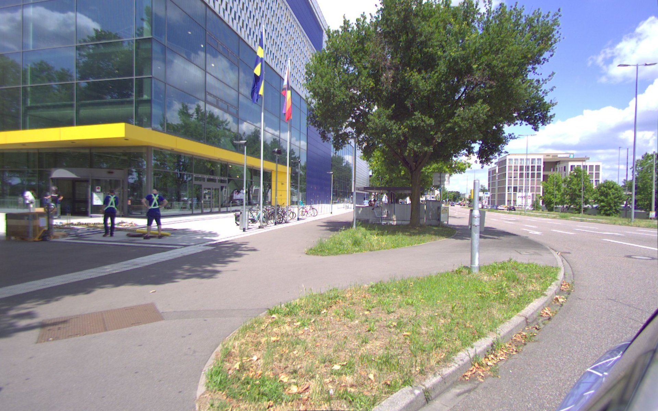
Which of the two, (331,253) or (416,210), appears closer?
(331,253)

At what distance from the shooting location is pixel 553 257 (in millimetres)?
9269

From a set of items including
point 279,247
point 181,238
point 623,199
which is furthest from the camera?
point 623,199

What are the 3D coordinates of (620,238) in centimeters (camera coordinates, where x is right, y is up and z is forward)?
(1326, -161, 1523)

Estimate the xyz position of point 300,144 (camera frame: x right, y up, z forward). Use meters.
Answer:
(-3.47, 7.74, 47.83)

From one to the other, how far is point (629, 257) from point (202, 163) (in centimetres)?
5130

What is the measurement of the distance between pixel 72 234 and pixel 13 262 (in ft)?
18.6

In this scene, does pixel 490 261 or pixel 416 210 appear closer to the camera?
pixel 490 261

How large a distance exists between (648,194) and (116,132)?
6831 centimetres

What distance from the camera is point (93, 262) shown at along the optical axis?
27.5 feet

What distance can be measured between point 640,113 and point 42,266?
122 feet

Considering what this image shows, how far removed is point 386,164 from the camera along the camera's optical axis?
2370cm

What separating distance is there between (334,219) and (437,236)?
43.2 ft

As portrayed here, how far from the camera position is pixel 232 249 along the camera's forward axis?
10.7 meters

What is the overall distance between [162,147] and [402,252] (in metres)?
18.3

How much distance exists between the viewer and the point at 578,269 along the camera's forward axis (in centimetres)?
814

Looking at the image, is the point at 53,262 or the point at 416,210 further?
the point at 416,210

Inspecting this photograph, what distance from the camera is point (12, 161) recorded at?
53193 millimetres

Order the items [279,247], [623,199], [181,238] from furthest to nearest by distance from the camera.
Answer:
[623,199] → [181,238] → [279,247]

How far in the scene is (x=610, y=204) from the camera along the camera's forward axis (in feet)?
208

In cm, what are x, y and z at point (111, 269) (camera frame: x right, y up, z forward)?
(-477, -146, 760)

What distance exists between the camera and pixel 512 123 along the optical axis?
1611 cm

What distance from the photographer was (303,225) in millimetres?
19533
